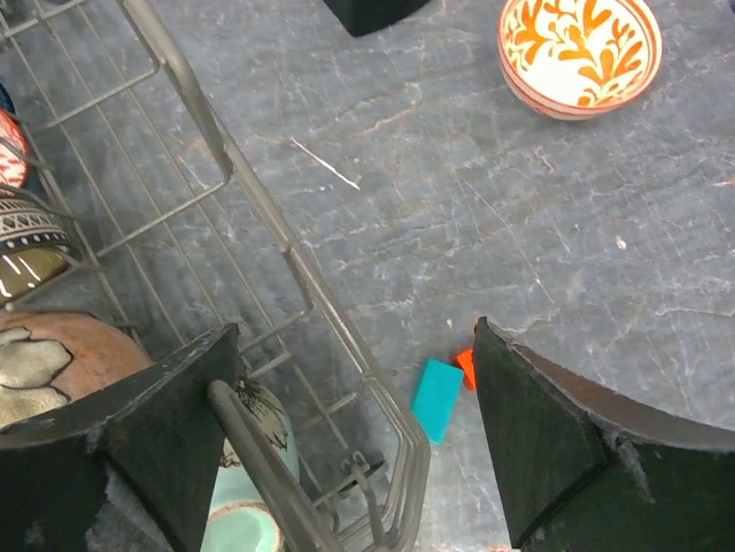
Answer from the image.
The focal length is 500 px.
From the camera, how far is the red-floral bowl at (579, 52)?
386mm
distance camera the teal block at (436, 397)
334mm
In this picture, how far from the camera is the spot at pixel (554, 229)?
374mm
From the red-floral bowl at (579, 52), how far is the teal block at (436, 397)?
285mm
What's the distance from my viewpoint to the spot at pixel (465, 51)?
412mm
Does the spot at pixel (324, 242) fall at a range of less than 300mm from the camera? Yes or no?
no
Does the spot at pixel (66, 254) lie farther from the camera than the spot at pixel (410, 246)? Yes or no?
no
Depth to the spot at pixel (87, 259), please.
363mm
